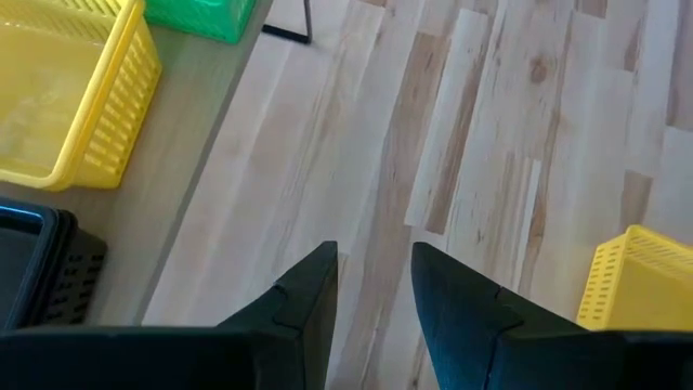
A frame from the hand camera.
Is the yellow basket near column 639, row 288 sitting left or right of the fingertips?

Right

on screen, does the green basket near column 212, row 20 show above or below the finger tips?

Above

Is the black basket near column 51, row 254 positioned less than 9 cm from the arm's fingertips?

Nope

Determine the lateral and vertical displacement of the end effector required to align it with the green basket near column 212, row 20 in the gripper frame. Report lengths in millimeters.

Left 98 mm, then up 87 mm

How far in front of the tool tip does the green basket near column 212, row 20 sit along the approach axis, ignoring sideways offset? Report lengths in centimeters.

15.2 cm

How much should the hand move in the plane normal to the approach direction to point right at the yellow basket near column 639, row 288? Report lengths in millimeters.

Right 292 mm, then down 157 mm

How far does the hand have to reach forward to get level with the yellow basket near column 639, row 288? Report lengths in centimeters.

21.3 cm

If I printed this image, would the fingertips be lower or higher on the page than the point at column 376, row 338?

Higher

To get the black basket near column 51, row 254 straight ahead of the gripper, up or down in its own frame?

Down

